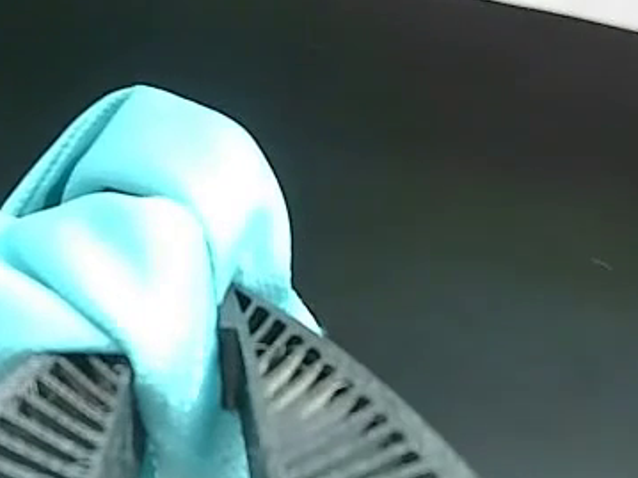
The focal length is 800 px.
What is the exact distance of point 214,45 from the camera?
41.7cm

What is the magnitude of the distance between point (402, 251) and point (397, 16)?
140 mm

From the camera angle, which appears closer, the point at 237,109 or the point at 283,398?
the point at 283,398

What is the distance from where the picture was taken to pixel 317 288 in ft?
1.262

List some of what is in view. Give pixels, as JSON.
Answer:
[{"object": "teal shirt", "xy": [107, 274]}]

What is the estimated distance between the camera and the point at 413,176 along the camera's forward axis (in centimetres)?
42.0

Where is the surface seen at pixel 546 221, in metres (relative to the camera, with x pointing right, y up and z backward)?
(0.115, 0.010, -0.431)

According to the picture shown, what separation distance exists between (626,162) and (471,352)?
0.482 feet

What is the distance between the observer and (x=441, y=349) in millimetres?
392

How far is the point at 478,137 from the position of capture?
17.28 inches

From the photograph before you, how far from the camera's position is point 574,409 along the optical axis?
399 millimetres

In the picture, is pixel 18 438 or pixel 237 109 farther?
pixel 237 109

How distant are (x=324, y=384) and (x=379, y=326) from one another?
282 millimetres

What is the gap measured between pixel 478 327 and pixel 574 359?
0.158 ft

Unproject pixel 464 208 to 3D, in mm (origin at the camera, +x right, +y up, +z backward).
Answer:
(73, 16, -421)

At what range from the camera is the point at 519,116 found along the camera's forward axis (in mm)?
451

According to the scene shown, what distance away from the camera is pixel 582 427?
1.302 ft
